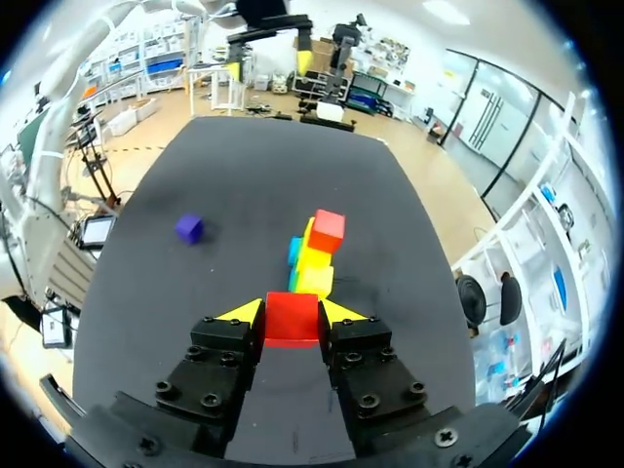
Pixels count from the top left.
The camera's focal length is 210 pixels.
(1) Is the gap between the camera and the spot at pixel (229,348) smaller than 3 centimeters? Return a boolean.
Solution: false
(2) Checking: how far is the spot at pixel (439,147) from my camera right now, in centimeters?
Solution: 310.5 centimeters
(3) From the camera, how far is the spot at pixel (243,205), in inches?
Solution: 13.9 inches
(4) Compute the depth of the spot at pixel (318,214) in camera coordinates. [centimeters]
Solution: 20.7 centimeters
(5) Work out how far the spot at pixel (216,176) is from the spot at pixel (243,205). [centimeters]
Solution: 10.2 centimeters
